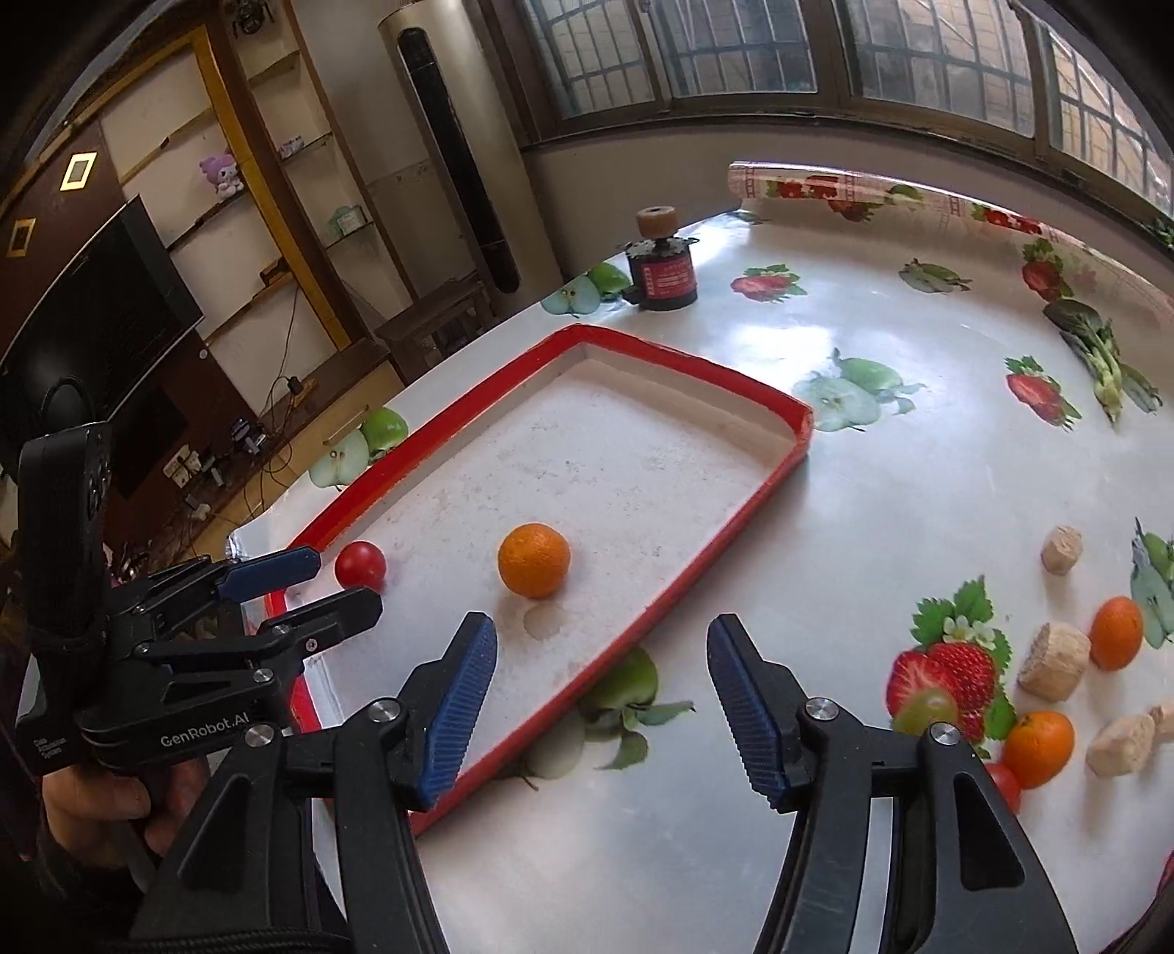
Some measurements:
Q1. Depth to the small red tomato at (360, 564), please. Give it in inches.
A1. 9.0 in from the camera.

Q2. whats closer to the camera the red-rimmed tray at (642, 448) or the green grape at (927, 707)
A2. The green grape.

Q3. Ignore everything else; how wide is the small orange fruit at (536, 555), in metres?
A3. The small orange fruit at (536, 555): about 0.033 m.

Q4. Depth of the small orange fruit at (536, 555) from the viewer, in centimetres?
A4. Approximately 20.1 cm.

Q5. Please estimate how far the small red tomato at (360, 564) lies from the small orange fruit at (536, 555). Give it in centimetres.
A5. Straight line: 11.0 cm.

